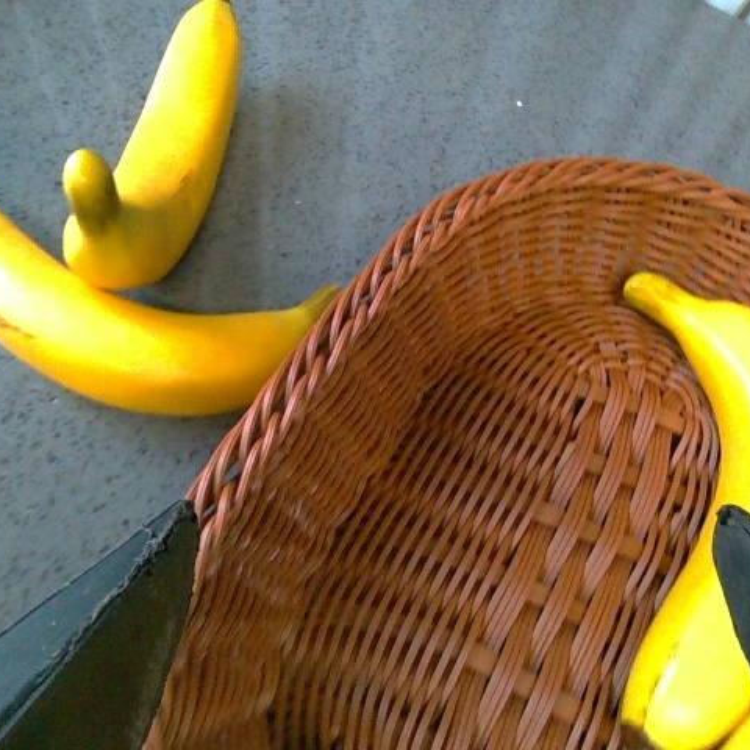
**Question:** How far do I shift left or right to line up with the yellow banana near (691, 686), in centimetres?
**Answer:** 8.0 cm to the right.

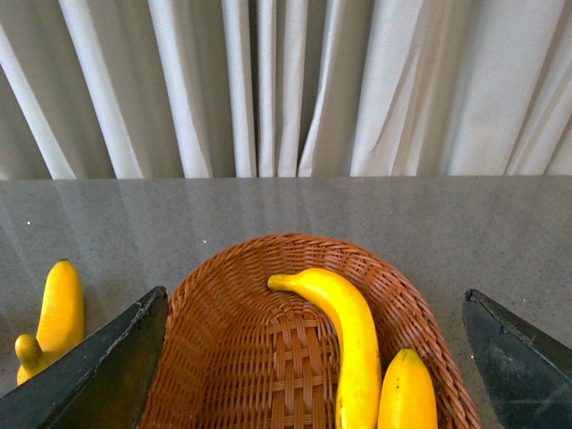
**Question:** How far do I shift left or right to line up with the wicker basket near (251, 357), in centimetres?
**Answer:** 4.0 cm to the left.

